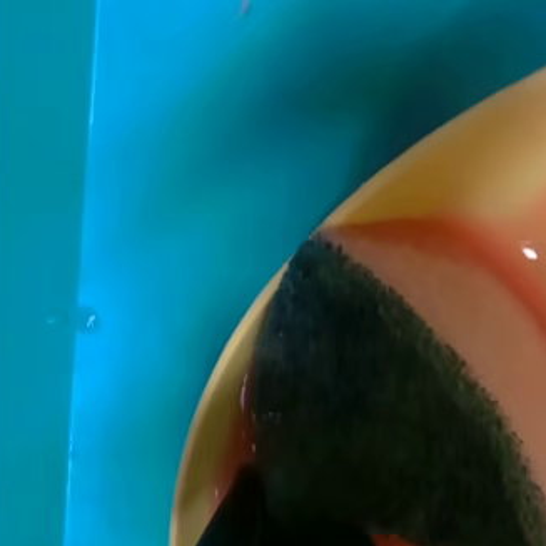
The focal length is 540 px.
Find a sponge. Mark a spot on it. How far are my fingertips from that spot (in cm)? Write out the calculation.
Where the fingertips would meet: at (279, 494), depth ≈ 9.5 cm
Sponge: at (439, 461), depth ≈ 6.7 cm
Forward = object depth - fingertip depth = 6.7 - 9.5 = -2.8 cm
Right of the fingertips ≈ 2.0 cm
Down from the fingertips ≈ -1.4 cm
Total distance = √(forward² + right² + down²) = √((-2.8)² + 2.0² + (-1.4)²) = 3.7 cm
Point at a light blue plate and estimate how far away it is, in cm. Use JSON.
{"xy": [184, 122], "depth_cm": 9.8}
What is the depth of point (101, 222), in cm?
10.7
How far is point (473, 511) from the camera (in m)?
0.07
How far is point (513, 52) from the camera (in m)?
0.08
